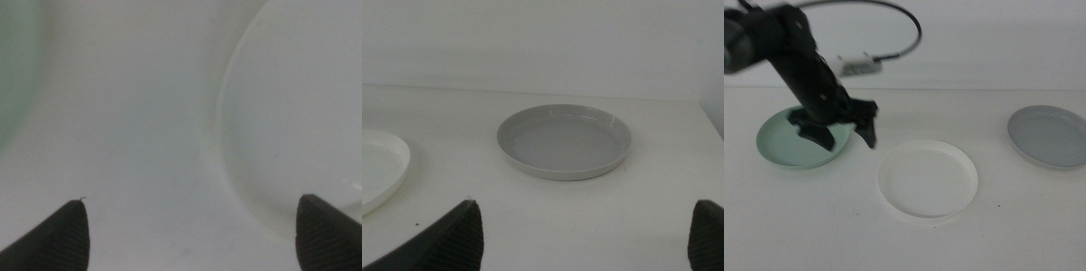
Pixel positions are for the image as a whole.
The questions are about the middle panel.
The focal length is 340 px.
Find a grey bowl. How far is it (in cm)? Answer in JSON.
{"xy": [565, 139], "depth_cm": 48.4}
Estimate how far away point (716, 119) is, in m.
0.637
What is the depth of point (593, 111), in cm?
53.2
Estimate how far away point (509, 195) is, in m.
0.379
